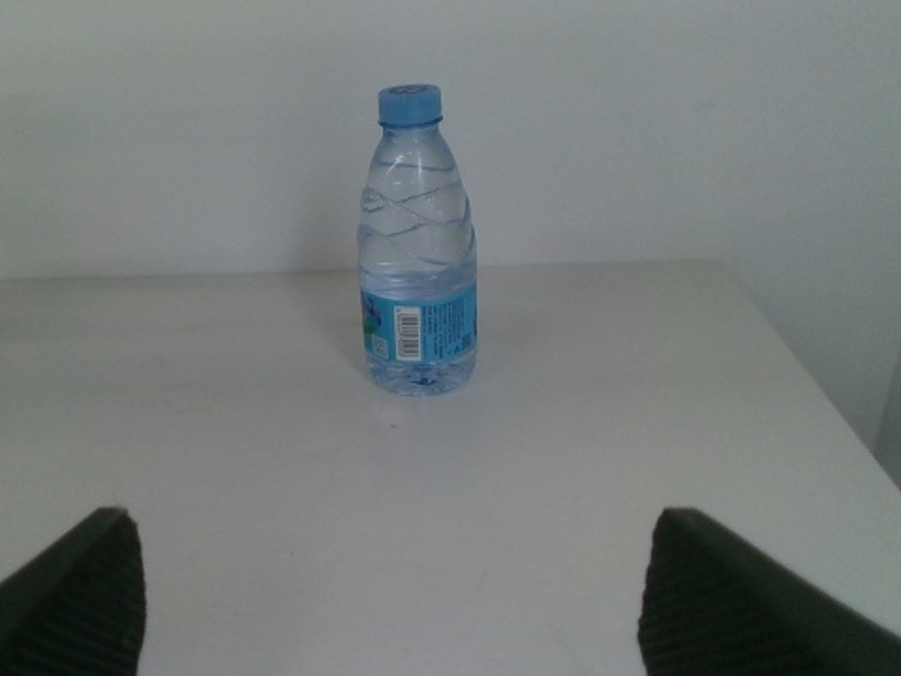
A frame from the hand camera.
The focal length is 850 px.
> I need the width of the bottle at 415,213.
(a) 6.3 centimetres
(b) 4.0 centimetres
(a) 6.3 centimetres
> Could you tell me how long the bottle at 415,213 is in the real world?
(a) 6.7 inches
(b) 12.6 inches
(a) 6.7 inches
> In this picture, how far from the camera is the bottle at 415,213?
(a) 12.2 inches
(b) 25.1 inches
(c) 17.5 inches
(c) 17.5 inches
